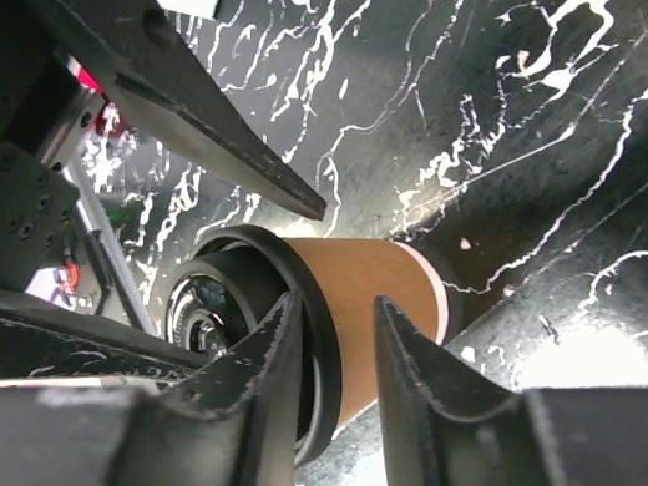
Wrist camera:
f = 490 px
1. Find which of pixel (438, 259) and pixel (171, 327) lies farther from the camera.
pixel (438, 259)
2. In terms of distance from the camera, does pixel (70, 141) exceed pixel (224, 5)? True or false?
false
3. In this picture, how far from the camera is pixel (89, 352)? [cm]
12.7 centimetres
